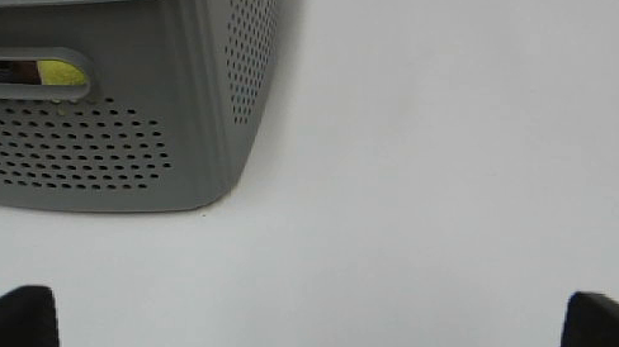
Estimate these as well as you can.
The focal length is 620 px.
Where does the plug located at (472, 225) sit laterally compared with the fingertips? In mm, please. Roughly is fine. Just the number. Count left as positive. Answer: plug not found
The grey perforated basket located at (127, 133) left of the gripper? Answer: yes
